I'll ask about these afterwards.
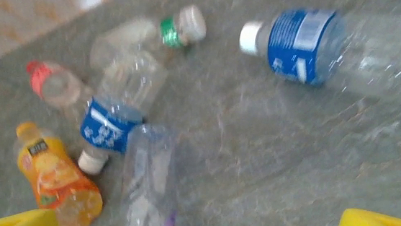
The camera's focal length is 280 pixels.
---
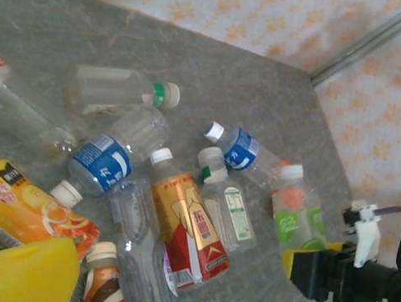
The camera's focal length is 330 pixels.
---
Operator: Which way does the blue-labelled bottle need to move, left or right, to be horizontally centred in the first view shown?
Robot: Left
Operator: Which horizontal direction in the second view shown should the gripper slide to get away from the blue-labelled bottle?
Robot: Right
